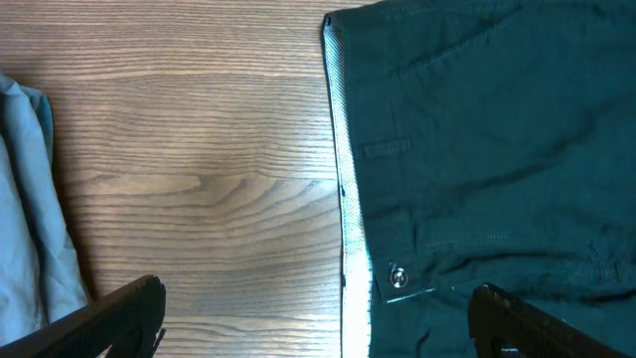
How far does pixel [568, 160] lie from the point of view of this shot? Give it in metres. No need to be exact. Tell me briefly.
Answer: Maybe 0.29 meters.
What's the camera depth reading for pixel [221, 298]? Give it in metres. No need to be exact. Tell me briefly.
Answer: 0.28 meters, roughly.
does the camera sit more than 0.12 meters from pixel [459, 189]
Answer: Yes
